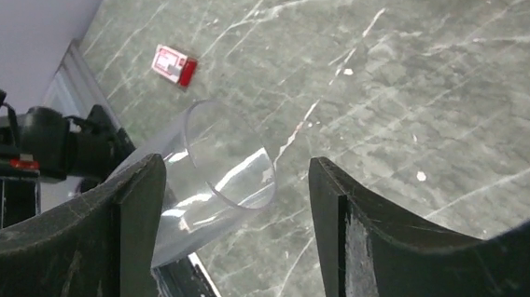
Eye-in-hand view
1. Relative to my gripper, is the small red-and-white box near (172, 63) on the left or the right?
I'd say left.
2. What's the range from the camera to the small red-and-white box near (172, 63)? Answer in centimeters.
That's 51.6 cm.
